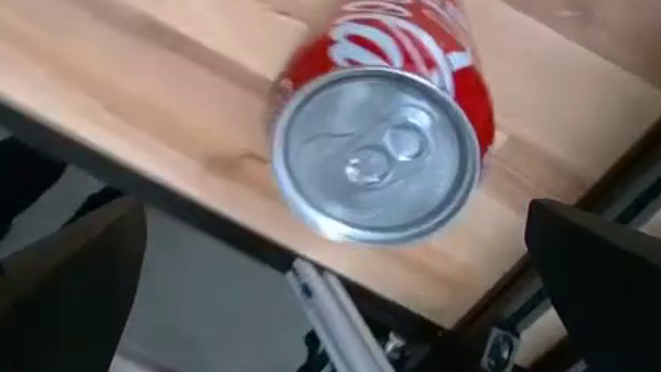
Input: How much approach distance remains between the fingertips and the loose red can at pixel column 383, row 145? Measure in centimetres.
Output: 2.1cm
Input: lateral delta fingertips to the loose red can at pixel column 383, row 145
Measure in centimetres.
Output: right by 1.0cm
